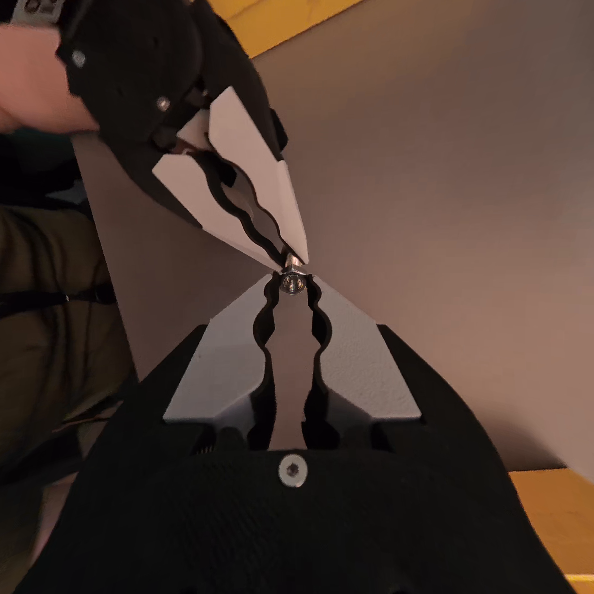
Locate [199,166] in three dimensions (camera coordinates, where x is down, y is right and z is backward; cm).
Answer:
(-7.4, -5.5, -14.0)

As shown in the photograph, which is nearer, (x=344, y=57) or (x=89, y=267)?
(x=344, y=57)

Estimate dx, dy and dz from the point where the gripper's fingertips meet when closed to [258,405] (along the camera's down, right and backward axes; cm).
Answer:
(4.6, -0.9, 8.1)

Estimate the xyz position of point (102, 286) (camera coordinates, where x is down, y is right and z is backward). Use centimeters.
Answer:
(-1.5, -28.1, -36.1)

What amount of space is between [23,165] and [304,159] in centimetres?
52.7

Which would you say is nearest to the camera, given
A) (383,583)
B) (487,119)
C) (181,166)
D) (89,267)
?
(383,583)

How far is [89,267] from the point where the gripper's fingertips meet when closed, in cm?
36.5

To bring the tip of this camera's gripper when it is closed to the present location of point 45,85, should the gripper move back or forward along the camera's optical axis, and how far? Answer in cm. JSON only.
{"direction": "forward", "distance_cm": 8.2}

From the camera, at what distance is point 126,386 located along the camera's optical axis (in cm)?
45.8

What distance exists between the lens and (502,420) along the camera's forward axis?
0.256 metres

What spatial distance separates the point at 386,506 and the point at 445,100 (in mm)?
323

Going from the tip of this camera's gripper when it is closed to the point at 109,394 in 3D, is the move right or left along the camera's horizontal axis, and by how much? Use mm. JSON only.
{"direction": "left", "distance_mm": 356}

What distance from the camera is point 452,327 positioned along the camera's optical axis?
0.256 m

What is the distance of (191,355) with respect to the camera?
81 millimetres

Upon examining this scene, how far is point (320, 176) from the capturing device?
0.859ft

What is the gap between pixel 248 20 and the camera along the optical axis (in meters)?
0.220

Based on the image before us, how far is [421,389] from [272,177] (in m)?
0.126

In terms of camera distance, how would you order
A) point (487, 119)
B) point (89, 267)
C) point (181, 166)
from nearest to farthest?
point (181, 166)
point (487, 119)
point (89, 267)

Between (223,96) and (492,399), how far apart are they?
1.118 ft

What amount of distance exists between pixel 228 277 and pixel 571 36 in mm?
388

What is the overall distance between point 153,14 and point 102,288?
34.9 centimetres

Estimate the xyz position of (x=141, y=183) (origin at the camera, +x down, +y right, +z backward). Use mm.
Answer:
(-67, -92, -147)

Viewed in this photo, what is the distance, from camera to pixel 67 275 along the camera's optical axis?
0.337 meters

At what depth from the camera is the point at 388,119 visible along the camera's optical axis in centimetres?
24.7

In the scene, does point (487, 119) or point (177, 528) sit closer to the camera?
point (177, 528)

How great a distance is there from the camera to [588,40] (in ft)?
0.714

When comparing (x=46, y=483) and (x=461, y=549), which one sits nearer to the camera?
(x=461, y=549)
